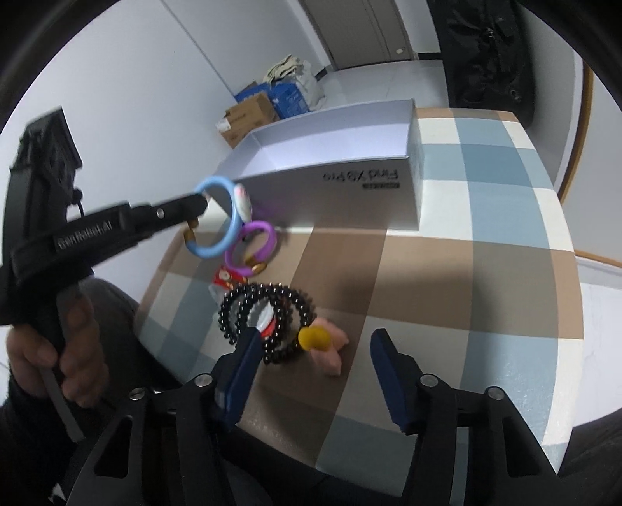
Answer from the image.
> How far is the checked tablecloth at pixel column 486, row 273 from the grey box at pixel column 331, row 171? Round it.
About 12 centimetres
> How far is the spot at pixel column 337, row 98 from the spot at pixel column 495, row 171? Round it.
About 163 centimetres
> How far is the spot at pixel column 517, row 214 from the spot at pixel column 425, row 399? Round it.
About 15 centimetres
